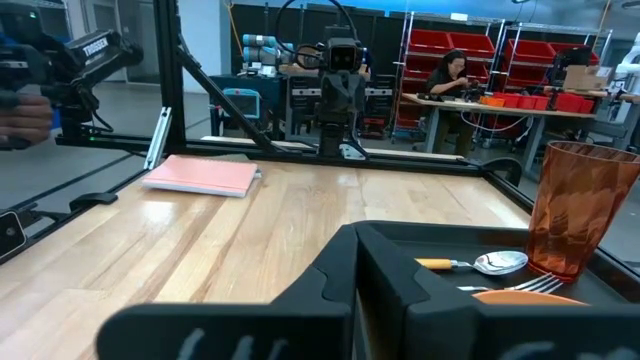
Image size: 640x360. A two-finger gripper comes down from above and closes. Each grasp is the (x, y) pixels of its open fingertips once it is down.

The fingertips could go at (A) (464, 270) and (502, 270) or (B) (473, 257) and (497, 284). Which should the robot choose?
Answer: B

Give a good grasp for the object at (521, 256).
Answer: [[470, 255], [504, 287]]

